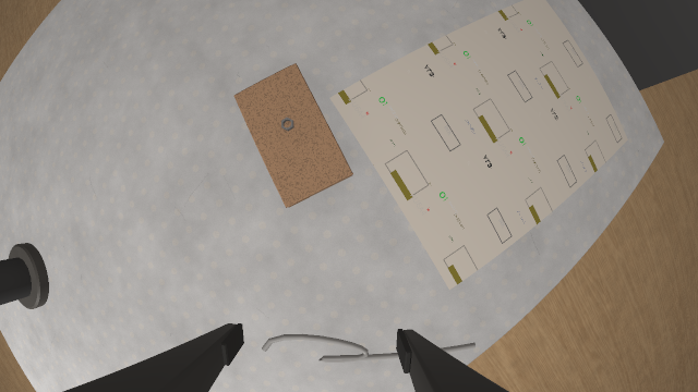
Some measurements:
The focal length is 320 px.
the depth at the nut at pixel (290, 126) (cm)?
Estimated at 25.4 cm.
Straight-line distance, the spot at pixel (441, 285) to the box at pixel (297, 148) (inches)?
It's about 7.0 in.
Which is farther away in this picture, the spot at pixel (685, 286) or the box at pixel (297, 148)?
It's the spot at pixel (685, 286).
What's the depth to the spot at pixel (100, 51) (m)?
It's 0.279 m away.
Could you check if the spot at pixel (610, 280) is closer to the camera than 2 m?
yep
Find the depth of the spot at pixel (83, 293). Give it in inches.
10.9 in from the camera.
